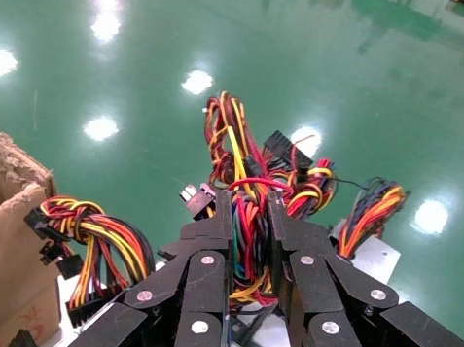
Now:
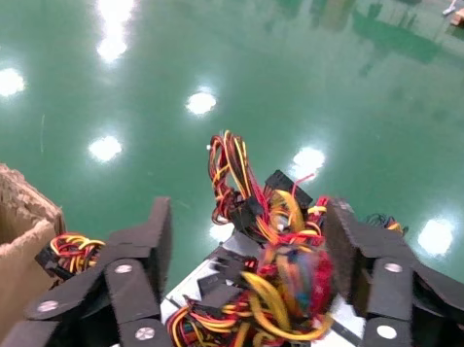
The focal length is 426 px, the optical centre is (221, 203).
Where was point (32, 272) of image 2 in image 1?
[22, 234]
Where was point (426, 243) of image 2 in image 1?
[422, 220]
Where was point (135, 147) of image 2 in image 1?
[131, 123]
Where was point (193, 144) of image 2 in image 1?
[189, 121]
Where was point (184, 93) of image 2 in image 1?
[179, 70]
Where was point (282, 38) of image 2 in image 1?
[279, 14]
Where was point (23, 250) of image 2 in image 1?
[12, 212]
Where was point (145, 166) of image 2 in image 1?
[140, 144]
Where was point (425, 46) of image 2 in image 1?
[424, 22]
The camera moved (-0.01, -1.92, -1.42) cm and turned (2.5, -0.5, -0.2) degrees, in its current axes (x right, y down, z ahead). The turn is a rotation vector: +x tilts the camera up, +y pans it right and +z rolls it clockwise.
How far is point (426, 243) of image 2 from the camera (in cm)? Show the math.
In image 1: (422, 220)
Lens distortion: small
Corrected for the turn = (422, 220) rotated by (-2.5, 0.5, 0.2) degrees = (427, 239)
Parallax in y = 239 − 243 = -4 px, too small to triangulate
Depth by eye ≈ 225.3 cm
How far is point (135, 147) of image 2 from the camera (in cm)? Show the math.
In image 1: (131, 123)
Lens distortion: small
Corrected for the turn = (131, 123) rotated by (-2.5, 0.5, 0.2) degrees = (136, 142)
Parallax in y = 142 − 147 = -5 px, too small to triangulate
Depth by eye ≈ 224.2 cm
